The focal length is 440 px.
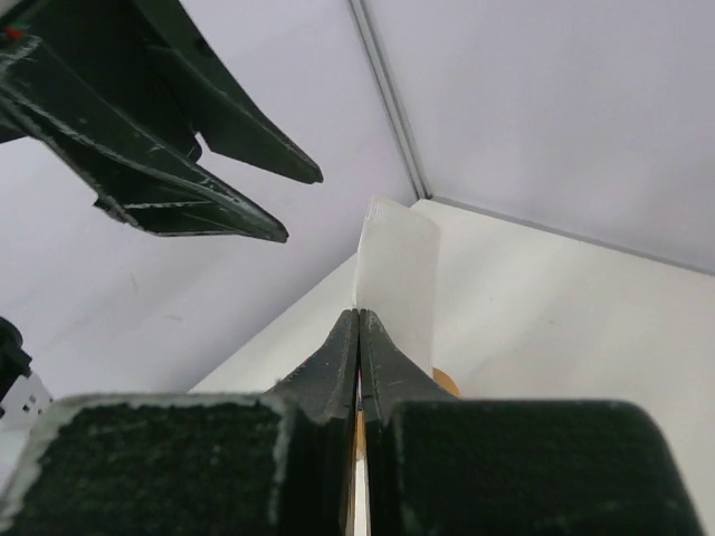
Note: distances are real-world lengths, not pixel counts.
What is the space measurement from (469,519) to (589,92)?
2.228 feet

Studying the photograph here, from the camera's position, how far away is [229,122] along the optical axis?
215 mm

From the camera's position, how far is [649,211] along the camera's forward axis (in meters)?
0.626

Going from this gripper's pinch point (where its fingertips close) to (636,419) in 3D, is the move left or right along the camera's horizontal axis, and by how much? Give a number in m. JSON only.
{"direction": "right", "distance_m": 0.022}

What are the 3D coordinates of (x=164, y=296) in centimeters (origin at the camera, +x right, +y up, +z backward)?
(-35.7, -4.7, -78.6)

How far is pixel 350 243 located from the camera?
3.227 ft

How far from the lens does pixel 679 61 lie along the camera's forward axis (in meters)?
0.482

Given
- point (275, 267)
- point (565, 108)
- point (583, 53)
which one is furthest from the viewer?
point (275, 267)

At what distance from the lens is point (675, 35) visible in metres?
0.470

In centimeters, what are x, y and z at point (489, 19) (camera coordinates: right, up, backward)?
(18.4, 36.4, -62.6)

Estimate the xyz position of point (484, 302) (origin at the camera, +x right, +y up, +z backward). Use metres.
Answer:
(0.198, -0.051, -0.711)

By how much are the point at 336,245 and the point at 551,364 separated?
1.721 ft

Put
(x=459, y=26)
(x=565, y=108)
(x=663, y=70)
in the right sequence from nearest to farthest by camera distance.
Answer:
1. (x=663, y=70)
2. (x=565, y=108)
3. (x=459, y=26)

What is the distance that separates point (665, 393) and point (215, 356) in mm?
755

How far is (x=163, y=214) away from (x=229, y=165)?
59.1 cm

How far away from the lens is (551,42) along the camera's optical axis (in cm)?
58.0

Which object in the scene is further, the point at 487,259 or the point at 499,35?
the point at 487,259

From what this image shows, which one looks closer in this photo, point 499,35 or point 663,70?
point 663,70

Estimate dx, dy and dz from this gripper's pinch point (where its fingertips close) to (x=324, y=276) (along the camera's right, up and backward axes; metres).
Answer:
(-0.083, 0.004, -0.824)

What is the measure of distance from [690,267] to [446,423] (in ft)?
2.475

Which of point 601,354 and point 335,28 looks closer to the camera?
point 601,354

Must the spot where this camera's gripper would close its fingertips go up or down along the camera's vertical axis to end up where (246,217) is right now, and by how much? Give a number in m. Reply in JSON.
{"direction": "up", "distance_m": 0.042}

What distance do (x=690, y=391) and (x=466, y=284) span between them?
0.347m

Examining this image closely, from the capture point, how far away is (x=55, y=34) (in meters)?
0.166

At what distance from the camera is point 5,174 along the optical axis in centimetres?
60.1

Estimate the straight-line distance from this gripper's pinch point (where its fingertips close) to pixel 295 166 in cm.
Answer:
10.6

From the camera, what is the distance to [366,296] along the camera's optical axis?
15.1 cm
